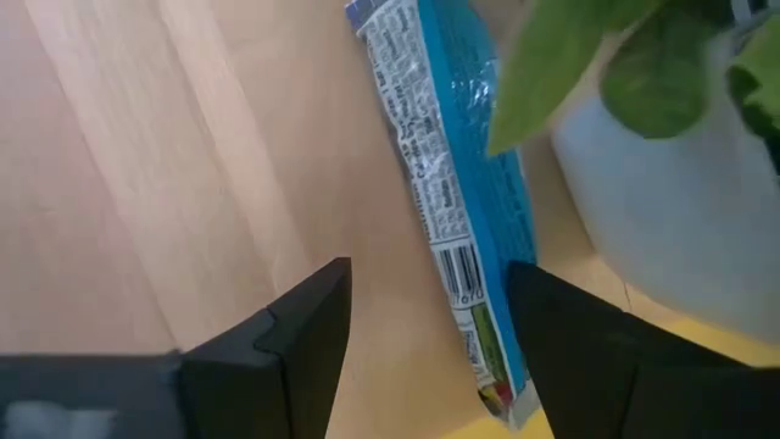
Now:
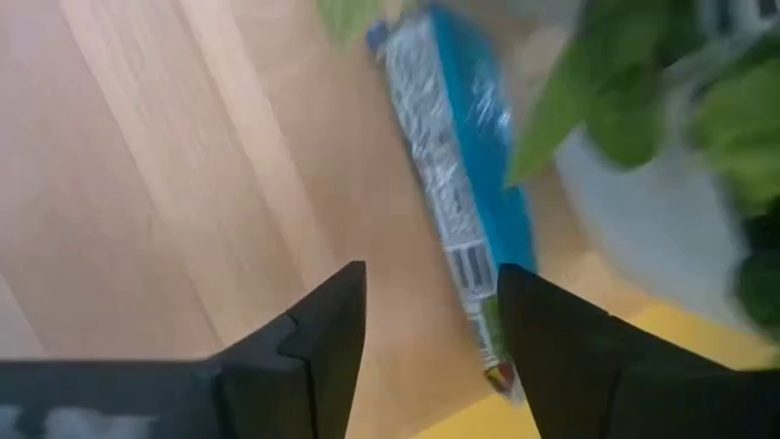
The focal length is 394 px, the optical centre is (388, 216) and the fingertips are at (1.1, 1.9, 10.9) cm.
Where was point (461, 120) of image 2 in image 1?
[448, 100]
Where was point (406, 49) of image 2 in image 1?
[388, 22]
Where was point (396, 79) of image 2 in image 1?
[378, 58]
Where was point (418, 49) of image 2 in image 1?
[402, 21]
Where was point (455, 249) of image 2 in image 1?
[443, 249]
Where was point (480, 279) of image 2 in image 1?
[471, 284]
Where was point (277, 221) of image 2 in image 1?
[251, 225]
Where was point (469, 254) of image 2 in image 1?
[459, 255]
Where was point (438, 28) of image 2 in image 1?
[421, 0]
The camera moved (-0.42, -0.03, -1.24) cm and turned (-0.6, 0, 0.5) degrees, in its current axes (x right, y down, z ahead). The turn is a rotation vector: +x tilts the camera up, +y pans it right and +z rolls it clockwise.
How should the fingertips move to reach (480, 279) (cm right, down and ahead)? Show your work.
Same point in image 1: (471, 284)
Lens distortion: small
With the camera's turn undone = (471, 284) rotated by (0.6, 0, -0.5) degrees = (471, 279)
Parallax in x = 471 - 480 = -9 px, too small to triangulate
Depth by eye ≈ 12.5 cm
Right of the camera = (x - centre x) · depth / focal length = (480 - 388) · 12.5 / 394 = 2.9 cm
Down from the camera = (y - centre y) · depth / focal length = (279 - 216) · 12.5 / 394 = 2.0 cm
Offset = (right, down, depth) - fingertips = (2.9, 2.0, 12.5) - (1.1, 1.9, 10.9) = (1.8, 0.1, 1.6) cm
Between the fingers? maybe
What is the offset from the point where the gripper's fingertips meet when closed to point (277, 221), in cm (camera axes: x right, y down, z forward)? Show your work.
Same point in image 1: (251, 225)
Lens distortion: small
With the camera's turn undone = (251, 225) rotated by (0.6, 0, -0.5) degrees = (251, 222)
Parallax in x = 251 - 277 = -26 px
Pixels from centre = 251 - 388 = -137 px
Depth = (focal length · move right - pixels from centre · move ahead) / parallax = (394 · (-0.42) - (-137) · (-1.24)) / (-26) = (-165.48 - 169.88) / (-26) = -335.36 / (-26) = 12.9 cm
Right of the camera = (x - centre x) · depth / focal length = (277 - 388) · 12.9 / 394 = -3.6 cm
Down from the camera = (y - centre y) · depth / focal length = (221 - 216) · 12.9 / 394 = 0.2 cm
Offset = (right, down, depth) - fingertips = (-3.6, 0.2, 12.9) - (1.1, 1.9, 10.9) = (-4.7, -1.7, 2.0) cm
Between the fingers? no
